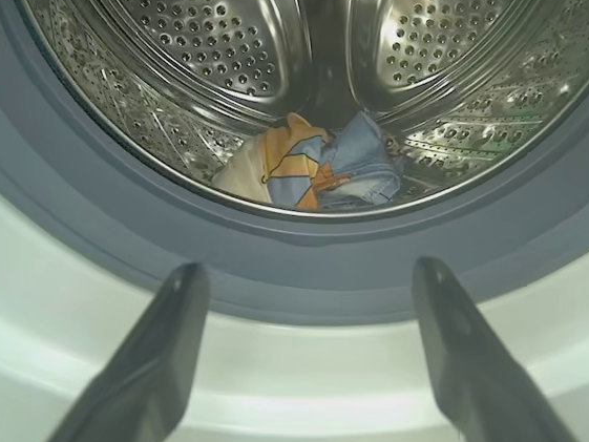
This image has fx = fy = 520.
measured depth of the surface at (x=225, y=261) (cm) = 26
the surface at (x=60, y=350) depth from viewpoint (cm) = 28
the surface at (x=185, y=208) observed depth (cm) = 27
